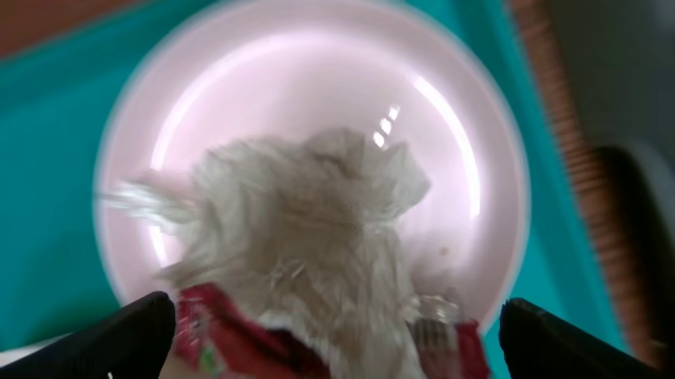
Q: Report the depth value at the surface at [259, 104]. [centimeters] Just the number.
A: 16.1
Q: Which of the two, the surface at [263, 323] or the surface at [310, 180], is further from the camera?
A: surface at [310, 180]
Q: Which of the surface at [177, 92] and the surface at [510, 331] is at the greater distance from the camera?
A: surface at [177, 92]
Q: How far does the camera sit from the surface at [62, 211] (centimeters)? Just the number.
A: 17.2
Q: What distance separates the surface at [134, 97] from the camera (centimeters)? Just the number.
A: 14.6
